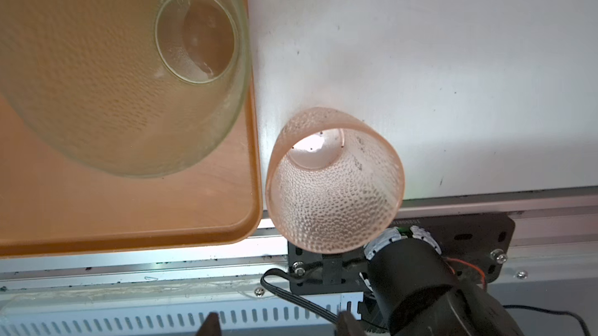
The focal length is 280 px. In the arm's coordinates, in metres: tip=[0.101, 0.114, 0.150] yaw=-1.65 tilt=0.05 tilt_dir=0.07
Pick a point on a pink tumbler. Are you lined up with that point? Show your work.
Pink tumbler: pixel (333, 186)
Spot straight below the gripper: (273, 159)
Error right in the image ≈ 0.046 m
Error up in the image ≈ -0.012 m
Image right, in the arm's axes = (cos(yaw), sin(yaw)) = (cos(-1.65), sin(-1.65)) = (-0.079, -0.997)
Image up, in the arm's axes = (-sin(yaw), cos(yaw)) = (0.997, -0.079)
Move = error right × image right + error up × image up = 0.046 × (-0.079, -0.997) + (-0.012) × (0.997, -0.079) = (-0.016, -0.045) m
Goal = tip + move = (0.101, 0.114) + (-0.016, -0.045) = (0.085, 0.069) m
Length of the move = √((-0.016)² + (-0.045)²) = 0.048 m
Lined up (within 0.02 m)? 0.048 ≥ 0.02, so no
